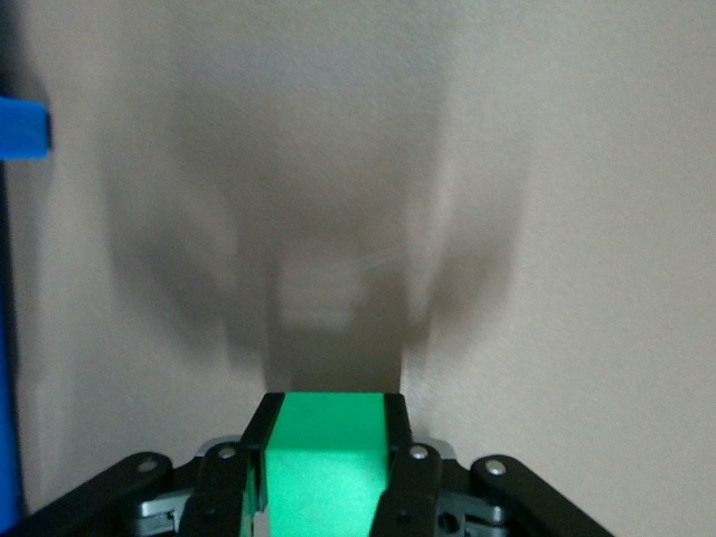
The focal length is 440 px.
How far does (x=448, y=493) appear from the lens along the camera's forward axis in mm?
107

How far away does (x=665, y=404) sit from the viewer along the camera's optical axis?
0.524 ft

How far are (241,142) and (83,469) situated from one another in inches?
6.08

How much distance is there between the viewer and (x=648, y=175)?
0.458 ft

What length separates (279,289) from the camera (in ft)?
0.514

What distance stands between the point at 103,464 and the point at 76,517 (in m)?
0.106

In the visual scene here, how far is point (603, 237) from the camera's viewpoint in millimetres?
146

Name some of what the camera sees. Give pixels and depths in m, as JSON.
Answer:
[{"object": "cube", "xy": [327, 464], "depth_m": 0.123}]

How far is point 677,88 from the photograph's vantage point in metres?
0.133

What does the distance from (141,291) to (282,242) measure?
5.7cm

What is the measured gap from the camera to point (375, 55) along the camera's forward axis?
0.442ft

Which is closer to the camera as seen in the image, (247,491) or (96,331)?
(247,491)

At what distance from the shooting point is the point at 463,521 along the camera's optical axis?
10.6 centimetres

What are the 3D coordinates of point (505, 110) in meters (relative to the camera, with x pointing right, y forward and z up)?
(0.045, 0.136, 0.052)

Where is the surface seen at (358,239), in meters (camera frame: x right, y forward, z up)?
(-0.001, 0.151, 0.012)

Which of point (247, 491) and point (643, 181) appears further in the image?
point (643, 181)

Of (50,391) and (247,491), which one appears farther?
(50,391)

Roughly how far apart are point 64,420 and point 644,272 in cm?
23.0
